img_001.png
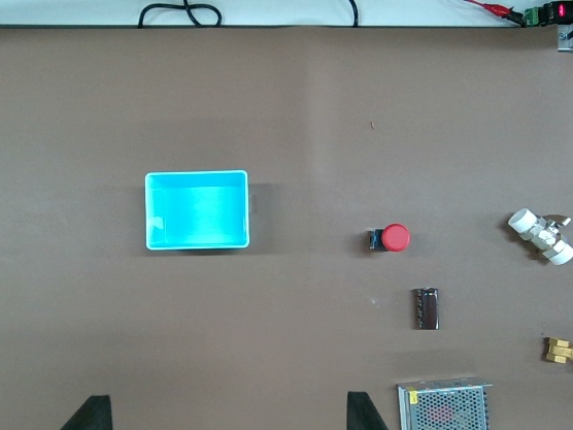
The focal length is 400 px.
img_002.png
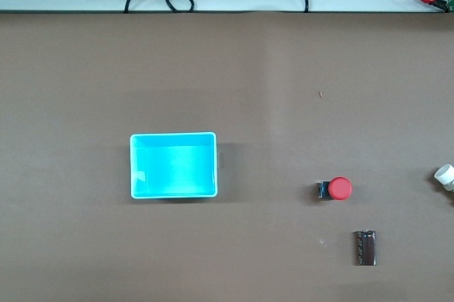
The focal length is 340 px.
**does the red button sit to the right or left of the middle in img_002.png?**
right

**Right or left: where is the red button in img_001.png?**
right

